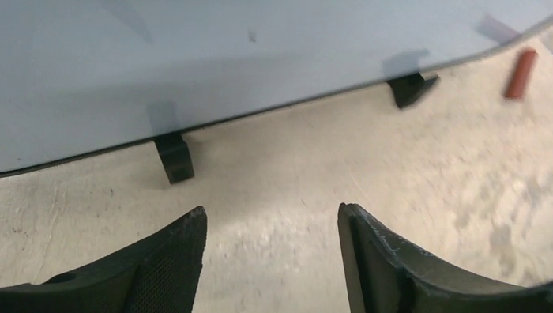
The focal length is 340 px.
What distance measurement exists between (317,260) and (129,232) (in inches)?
4.38

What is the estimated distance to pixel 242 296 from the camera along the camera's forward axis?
20.2cm

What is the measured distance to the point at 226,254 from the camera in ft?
0.648

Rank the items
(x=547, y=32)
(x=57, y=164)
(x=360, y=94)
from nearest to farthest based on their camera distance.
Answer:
(x=57, y=164), (x=360, y=94), (x=547, y=32)

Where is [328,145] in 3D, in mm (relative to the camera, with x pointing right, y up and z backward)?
(33, 7, -211)

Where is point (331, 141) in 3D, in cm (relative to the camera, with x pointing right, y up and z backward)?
(3.5, 0.9, -21.1)

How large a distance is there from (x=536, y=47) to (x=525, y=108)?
0.051 m

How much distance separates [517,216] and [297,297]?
19.8 cm

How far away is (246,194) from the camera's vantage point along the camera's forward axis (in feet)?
0.649

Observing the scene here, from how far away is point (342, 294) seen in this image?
0.223 meters

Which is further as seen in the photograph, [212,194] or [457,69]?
[457,69]

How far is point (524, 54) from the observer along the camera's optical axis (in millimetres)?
249

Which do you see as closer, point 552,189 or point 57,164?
point 57,164

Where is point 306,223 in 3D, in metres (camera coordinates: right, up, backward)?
(0.019, -0.041, -0.211)

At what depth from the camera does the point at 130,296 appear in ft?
0.259

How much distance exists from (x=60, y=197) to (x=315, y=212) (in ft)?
0.449

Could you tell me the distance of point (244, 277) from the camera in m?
0.202

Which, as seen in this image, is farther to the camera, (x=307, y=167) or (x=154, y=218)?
(x=307, y=167)

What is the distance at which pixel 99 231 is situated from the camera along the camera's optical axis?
0.177 meters

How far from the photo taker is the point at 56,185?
0.556ft

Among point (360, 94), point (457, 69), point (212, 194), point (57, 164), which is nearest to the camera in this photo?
point (57, 164)

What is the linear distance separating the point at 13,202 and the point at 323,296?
0.580ft

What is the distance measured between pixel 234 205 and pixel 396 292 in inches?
5.05
